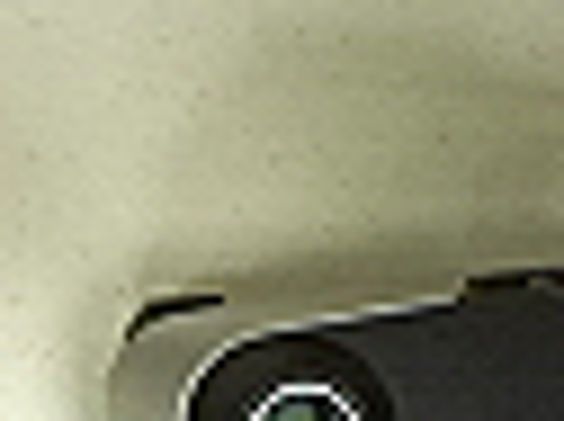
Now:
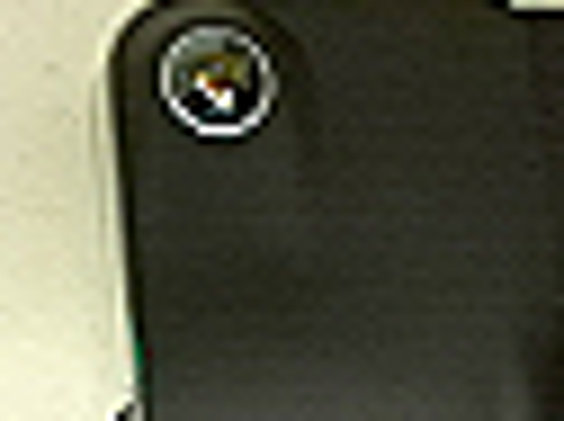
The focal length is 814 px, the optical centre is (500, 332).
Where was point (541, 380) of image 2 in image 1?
out of view
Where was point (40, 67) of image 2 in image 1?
[6, 307]
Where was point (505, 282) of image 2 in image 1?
out of view
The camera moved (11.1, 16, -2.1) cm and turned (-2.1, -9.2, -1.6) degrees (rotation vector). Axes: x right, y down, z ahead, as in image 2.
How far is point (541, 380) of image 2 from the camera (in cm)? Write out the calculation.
Match in image 1: out of view, so can't triangulate
Depth by eye: about 43.0 cm
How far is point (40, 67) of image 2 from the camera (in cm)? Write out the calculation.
Match in image 1: (6, 307)
Lens distortion: small
With the camera's turn undone = (6, 307) rotated by (2.1, 9.2, 1.6) degrees = (171, 269)
Parallax in y = 269 - 67 = 202 px
Pixels from centre = 269 - 332 = -63 px
Depth = (focal length * move down - pixels from centre * move ahead) / parallax = (814 * 16 - (-63) * (-2.1)) / 202 = (13024 - 132.3) / 202 = 12891.7 / 202 = 63.8 cm
